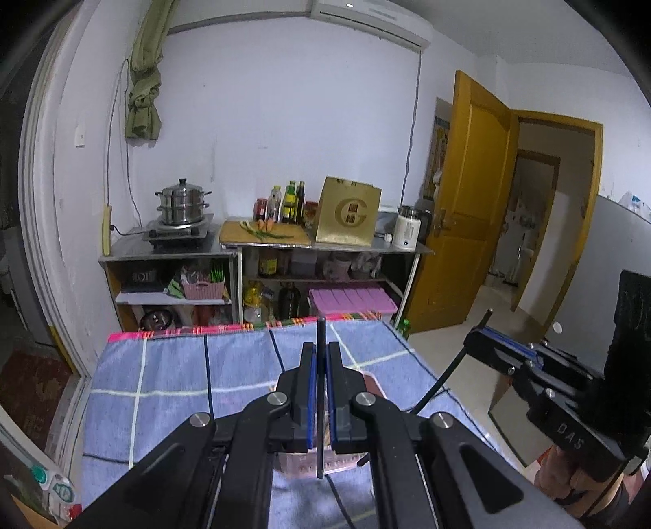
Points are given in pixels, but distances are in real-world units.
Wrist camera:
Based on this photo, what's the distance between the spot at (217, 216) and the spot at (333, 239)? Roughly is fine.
0.76 metres
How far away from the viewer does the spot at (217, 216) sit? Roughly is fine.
1.43 metres
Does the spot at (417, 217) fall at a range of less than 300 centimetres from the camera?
yep
